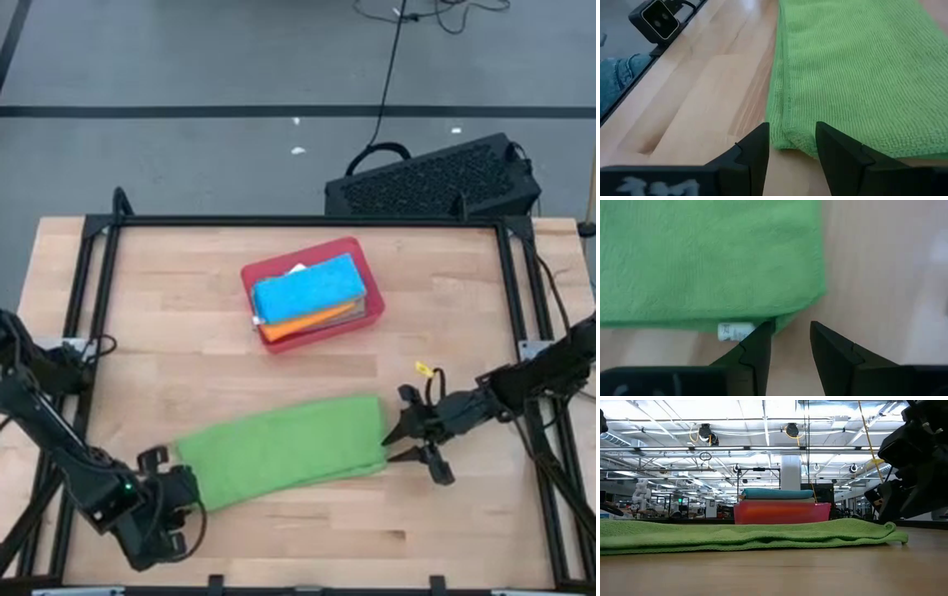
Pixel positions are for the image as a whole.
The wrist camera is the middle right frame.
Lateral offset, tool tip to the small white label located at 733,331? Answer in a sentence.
Lining my fingers up with the small white label located at 733,331 takes a sideways move of 3.5 centimeters left.
